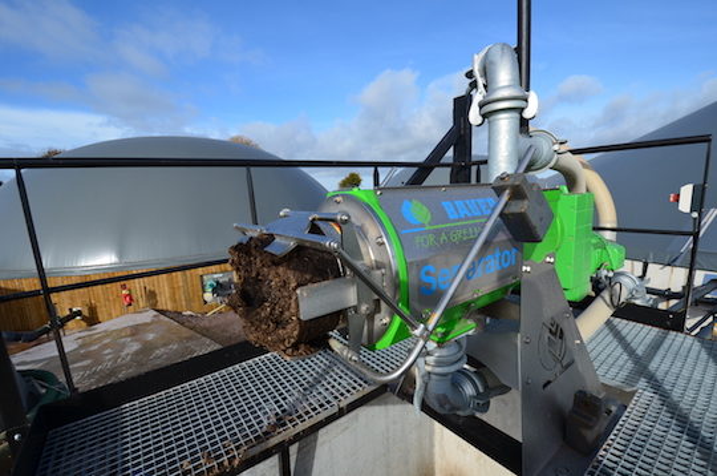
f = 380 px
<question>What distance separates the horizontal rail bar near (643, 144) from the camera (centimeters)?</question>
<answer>227.9</answer>
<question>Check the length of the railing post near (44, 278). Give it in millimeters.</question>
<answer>1041</answer>
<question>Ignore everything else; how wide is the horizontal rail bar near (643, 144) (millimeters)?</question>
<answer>41</answer>
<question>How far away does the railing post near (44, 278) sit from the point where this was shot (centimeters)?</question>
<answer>163.5</answer>
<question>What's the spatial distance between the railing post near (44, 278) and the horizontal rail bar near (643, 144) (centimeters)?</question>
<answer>323.5</answer>
